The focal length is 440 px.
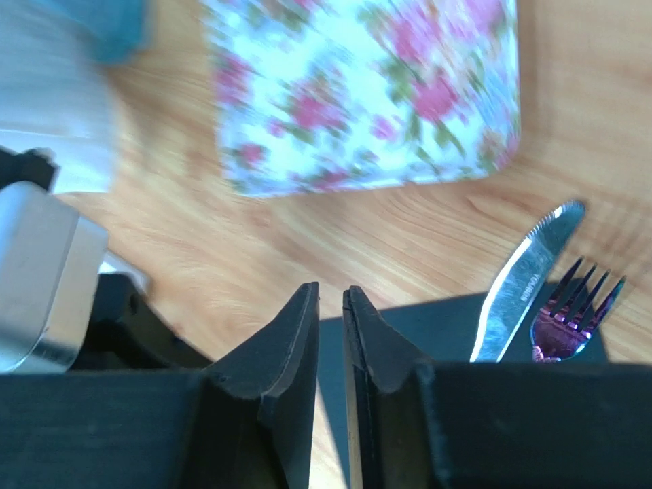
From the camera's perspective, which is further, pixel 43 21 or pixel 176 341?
pixel 43 21

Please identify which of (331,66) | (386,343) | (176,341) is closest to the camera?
(386,343)

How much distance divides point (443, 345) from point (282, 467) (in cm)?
22.6

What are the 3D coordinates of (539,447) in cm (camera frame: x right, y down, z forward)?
(1.5, 1.4, 3.0)

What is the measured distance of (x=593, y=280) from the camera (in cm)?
22.0

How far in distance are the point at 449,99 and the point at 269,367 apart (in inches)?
8.40

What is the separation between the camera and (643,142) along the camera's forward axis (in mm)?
200

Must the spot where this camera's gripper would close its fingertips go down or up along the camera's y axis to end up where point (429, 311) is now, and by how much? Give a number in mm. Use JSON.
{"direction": "down", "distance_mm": 26}

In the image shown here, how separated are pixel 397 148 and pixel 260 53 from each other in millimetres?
134

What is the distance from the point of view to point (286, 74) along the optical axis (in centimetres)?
31.2

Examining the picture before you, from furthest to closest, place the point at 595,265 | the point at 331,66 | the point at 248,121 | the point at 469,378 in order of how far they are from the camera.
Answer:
the point at 248,121 > the point at 331,66 > the point at 595,265 > the point at 469,378

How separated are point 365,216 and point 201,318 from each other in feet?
0.69

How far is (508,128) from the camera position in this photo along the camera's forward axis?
0.23 metres

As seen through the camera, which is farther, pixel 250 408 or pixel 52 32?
pixel 52 32

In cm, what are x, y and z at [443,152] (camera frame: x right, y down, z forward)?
(6.8, -5.4, 25.4)

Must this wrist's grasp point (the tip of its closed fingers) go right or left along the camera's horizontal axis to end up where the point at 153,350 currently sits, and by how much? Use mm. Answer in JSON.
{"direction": "left", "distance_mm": 66}

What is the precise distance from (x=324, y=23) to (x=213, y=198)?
0.17 metres

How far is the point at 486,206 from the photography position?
247 millimetres

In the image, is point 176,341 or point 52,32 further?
point 52,32

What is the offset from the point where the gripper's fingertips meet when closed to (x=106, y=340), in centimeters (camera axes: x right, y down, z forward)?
(-7.7, 1.7, 0.3)

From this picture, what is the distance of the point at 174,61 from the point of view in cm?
38.6

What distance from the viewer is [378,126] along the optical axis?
276 millimetres

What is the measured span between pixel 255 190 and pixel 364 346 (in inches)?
10.21

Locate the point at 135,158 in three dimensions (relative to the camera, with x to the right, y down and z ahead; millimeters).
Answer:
(-192, -87, 442)

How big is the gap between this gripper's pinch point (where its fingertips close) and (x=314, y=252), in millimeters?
176

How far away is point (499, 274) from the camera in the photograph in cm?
24.8

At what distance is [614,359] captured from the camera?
0.22m
